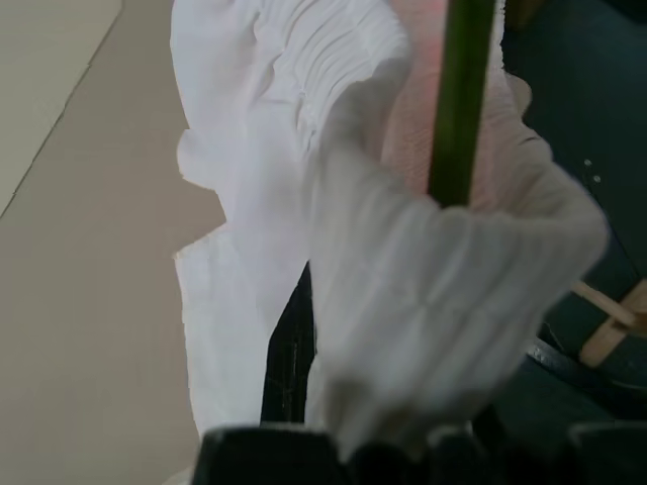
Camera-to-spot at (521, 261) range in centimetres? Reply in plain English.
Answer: Estimated at 8.0 centimeters.
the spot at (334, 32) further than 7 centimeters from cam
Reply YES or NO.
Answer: YES
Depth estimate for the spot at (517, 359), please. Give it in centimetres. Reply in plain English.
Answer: Close to 8.4 centimeters.
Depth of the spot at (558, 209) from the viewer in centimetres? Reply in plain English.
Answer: 9.3 centimeters, roughly.
